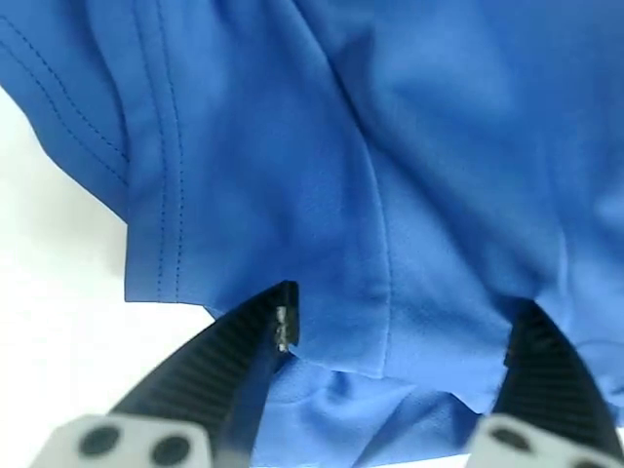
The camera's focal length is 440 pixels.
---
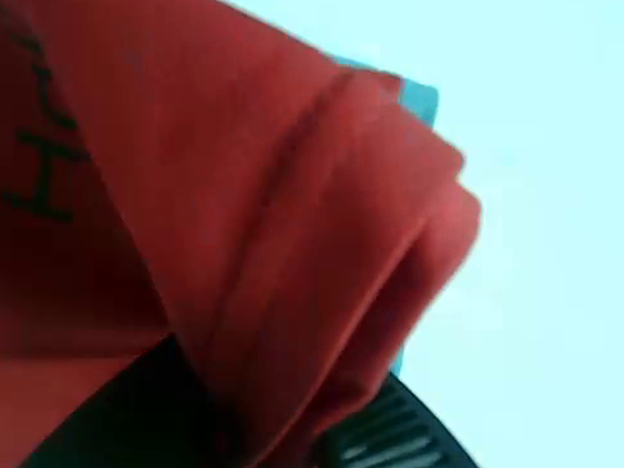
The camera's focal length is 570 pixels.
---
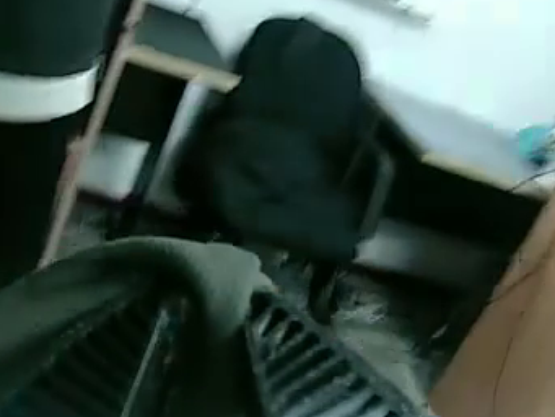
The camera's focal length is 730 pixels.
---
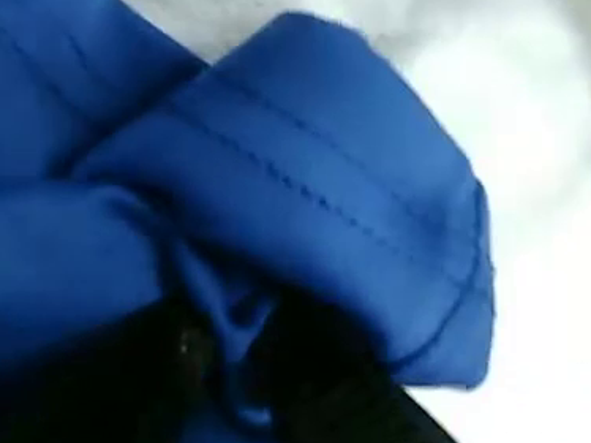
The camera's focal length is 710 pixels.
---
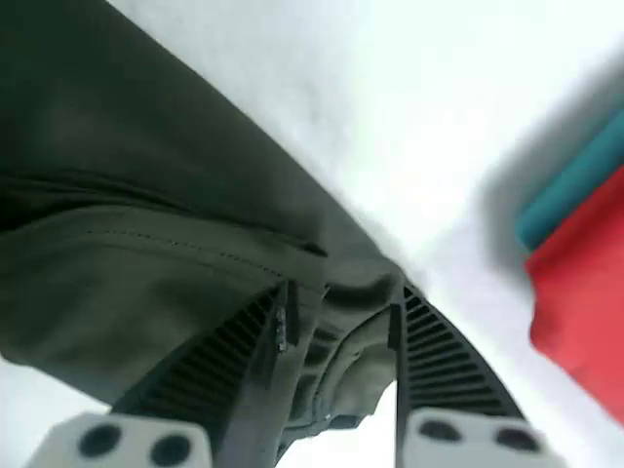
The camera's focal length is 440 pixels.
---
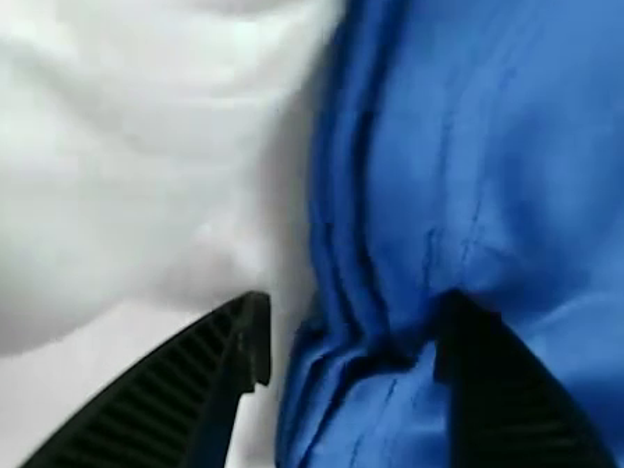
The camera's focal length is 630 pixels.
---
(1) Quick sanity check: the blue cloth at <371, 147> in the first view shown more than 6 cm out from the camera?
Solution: Yes
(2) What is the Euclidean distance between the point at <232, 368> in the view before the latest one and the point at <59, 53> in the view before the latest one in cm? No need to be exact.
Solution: Approximately 12 cm
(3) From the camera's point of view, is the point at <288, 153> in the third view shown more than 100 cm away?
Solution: Yes
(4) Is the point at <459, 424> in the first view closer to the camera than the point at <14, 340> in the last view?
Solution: No
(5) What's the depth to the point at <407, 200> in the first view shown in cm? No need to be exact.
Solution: Approximately 14 cm
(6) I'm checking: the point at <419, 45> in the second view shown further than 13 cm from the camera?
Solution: Yes
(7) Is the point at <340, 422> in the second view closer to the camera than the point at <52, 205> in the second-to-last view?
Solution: Yes
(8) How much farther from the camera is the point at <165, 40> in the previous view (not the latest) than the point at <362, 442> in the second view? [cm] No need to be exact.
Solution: 5 cm
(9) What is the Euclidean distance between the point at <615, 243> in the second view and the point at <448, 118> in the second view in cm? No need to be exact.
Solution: Approximately 10 cm
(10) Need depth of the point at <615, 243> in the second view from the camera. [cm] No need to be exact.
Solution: Approximately 26 cm
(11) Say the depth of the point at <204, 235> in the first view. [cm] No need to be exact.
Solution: Approximately 15 cm
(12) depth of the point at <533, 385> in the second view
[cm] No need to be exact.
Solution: Approximately 24 cm
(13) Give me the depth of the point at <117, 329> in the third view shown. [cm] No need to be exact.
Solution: Approximately 11 cm
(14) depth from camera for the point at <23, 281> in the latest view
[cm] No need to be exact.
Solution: Approximately 12 cm
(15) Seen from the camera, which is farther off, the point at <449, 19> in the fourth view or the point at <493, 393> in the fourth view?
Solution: The point at <493, 393> in the fourth view
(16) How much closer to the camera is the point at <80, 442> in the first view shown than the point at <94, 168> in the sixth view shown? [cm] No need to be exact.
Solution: 4 cm
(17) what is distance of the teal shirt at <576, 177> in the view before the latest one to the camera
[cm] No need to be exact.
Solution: Approximately 15 cm
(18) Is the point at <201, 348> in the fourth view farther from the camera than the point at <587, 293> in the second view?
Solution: No
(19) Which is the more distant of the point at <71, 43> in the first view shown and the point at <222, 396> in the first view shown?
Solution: The point at <71, 43> in the first view shown
